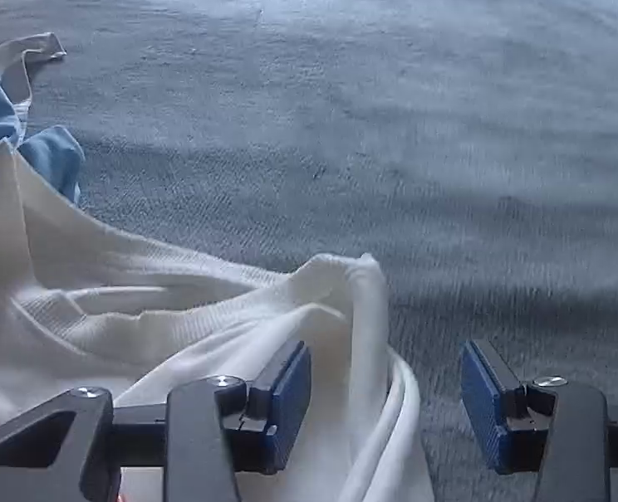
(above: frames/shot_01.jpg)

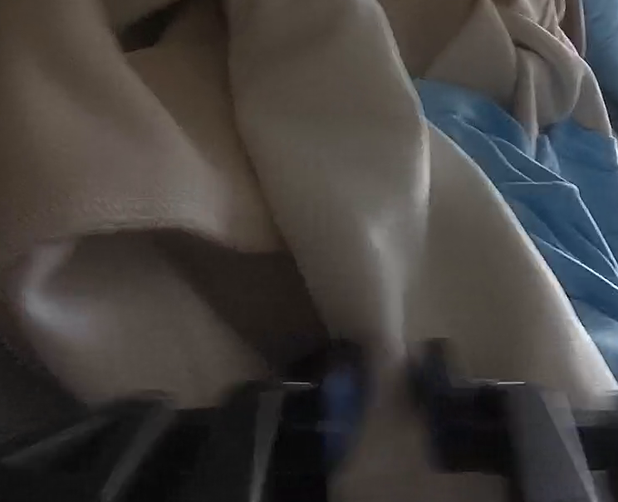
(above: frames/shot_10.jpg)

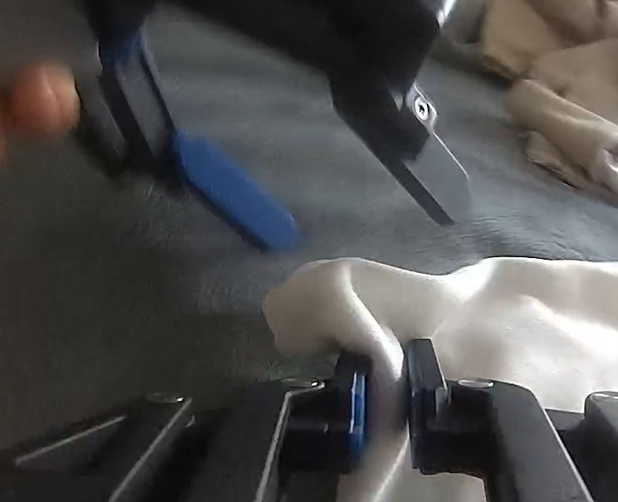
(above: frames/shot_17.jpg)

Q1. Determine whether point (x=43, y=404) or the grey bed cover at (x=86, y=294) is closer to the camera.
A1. Point (x=43, y=404).

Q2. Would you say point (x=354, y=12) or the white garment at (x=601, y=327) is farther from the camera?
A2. The white garment at (x=601, y=327).

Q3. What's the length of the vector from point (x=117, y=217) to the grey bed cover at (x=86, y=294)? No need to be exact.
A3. 0.04 m.

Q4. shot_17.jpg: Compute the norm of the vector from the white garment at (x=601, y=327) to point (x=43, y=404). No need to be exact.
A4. 0.19 m.

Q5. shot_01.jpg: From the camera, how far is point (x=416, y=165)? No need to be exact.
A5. 0.36 m.

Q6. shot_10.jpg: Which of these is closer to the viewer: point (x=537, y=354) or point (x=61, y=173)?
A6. Point (x=61, y=173).

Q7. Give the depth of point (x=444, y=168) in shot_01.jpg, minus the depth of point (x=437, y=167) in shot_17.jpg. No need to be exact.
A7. 0.15 m.

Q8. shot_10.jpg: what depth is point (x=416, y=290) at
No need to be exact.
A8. 0.16 m.

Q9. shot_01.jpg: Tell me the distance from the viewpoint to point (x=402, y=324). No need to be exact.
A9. 0.25 m.

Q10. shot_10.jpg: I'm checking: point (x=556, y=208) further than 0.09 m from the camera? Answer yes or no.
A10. Yes.

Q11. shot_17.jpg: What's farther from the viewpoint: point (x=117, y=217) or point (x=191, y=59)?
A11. Point (x=191, y=59).

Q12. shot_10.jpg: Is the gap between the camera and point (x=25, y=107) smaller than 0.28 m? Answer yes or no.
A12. Yes.

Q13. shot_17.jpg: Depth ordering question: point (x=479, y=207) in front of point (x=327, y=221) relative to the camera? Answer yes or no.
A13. No.

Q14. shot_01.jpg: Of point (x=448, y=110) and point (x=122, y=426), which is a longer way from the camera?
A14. Point (x=448, y=110).

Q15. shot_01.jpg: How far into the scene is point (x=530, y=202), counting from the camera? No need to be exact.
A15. 0.33 m.

